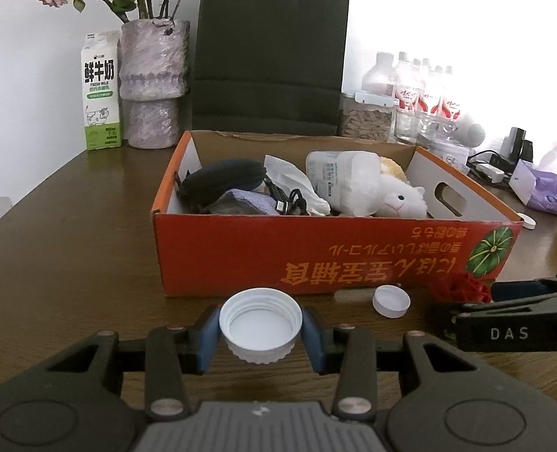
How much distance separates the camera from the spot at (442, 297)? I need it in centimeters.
Its depth is about 22 cm.
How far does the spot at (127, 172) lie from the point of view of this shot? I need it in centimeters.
The depth is 44 cm.
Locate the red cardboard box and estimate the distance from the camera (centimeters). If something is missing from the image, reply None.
(328, 255), 22 cm
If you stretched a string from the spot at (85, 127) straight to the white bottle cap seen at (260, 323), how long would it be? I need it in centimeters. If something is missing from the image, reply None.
Straight line: 57 cm.
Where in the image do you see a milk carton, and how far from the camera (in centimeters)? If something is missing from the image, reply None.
(101, 91), 49 cm
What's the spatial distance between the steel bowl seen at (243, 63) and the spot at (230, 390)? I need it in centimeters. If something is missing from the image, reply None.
None
